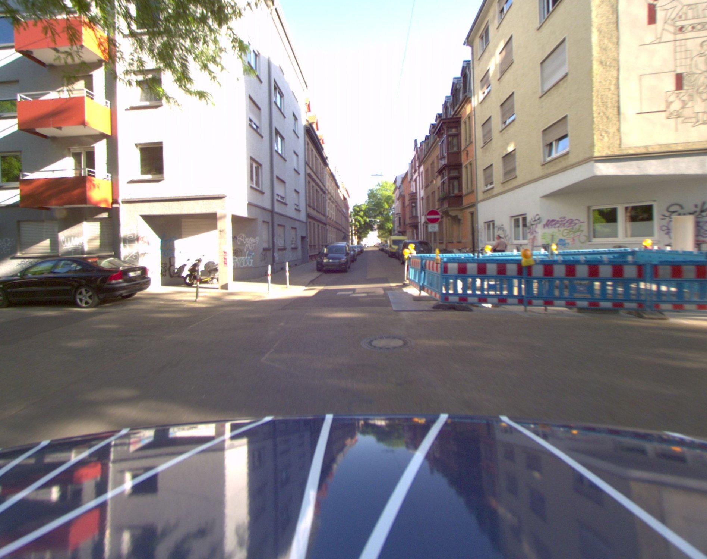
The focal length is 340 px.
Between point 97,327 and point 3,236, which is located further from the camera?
point 3,236

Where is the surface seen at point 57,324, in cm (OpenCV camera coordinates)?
(-716, 109, 781)

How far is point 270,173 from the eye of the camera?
55.7 feet

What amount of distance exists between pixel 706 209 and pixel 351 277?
14.2 metres

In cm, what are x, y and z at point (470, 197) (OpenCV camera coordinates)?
(819, -595, 2447)

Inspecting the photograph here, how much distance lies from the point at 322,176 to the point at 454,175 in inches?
606

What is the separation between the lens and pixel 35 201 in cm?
1080

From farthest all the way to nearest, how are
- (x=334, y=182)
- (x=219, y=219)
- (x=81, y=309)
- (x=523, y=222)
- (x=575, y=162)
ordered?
1. (x=334, y=182)
2. (x=523, y=222)
3. (x=219, y=219)
4. (x=575, y=162)
5. (x=81, y=309)

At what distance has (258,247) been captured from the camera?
50.3 feet

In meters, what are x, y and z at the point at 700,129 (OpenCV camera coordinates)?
(9.95, -4.35, 10.15)

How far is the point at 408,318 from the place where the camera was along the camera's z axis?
811 cm

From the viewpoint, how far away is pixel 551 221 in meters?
13.9

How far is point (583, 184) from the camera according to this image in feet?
37.1

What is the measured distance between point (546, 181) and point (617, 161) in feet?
10.3

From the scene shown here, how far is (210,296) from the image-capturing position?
11.4 meters

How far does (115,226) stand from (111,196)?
1154 mm

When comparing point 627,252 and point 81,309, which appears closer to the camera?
point 81,309

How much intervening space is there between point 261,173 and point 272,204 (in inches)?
75.9

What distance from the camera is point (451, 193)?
29109mm

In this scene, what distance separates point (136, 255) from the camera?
39.7ft

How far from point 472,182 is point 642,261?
572 inches

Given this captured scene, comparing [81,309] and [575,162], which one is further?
[575,162]

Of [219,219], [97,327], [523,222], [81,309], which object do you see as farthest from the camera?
[523,222]
